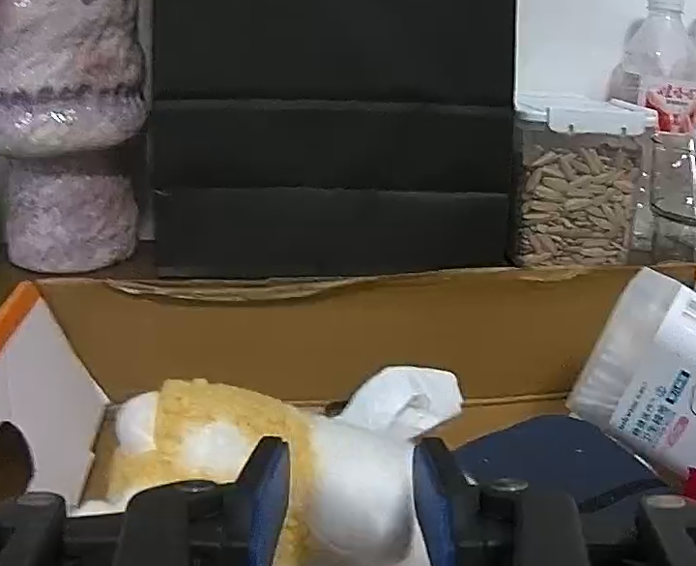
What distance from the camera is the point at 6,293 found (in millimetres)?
484

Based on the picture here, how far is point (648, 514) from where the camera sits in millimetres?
89

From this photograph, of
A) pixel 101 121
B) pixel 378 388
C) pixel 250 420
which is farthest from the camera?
pixel 101 121

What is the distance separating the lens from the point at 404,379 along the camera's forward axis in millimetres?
280

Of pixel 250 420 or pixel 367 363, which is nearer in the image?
pixel 250 420

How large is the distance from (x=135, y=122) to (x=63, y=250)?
4.35 inches

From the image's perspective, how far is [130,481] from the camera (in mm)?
177

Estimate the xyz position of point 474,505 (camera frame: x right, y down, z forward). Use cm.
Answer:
(1.9, 3.4, 10.6)

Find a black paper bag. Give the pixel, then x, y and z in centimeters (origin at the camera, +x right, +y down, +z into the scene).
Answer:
[335,52], at (-0.8, -15.7, 47.7)

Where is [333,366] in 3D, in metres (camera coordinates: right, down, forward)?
(-0.007, 0.039, 0.336)

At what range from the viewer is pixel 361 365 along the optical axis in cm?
33.7

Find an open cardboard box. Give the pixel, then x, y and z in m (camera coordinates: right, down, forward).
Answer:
(261,331), at (-0.039, 0.022, 0.326)

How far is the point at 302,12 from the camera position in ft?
1.535

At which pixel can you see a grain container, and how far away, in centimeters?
(578, 185), 51.6 centimeters

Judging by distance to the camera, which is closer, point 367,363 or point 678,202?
point 367,363

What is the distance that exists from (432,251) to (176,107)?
209mm

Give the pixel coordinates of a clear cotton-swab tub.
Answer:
(687, 372)

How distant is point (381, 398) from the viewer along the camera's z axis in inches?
10.89

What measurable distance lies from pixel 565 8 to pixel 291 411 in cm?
49.9

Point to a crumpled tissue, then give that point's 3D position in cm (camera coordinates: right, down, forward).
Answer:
(407, 395), at (2.3, 4.3, 27.6)

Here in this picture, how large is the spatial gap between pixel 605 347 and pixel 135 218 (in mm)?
396

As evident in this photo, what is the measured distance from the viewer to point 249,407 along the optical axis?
0.200 meters
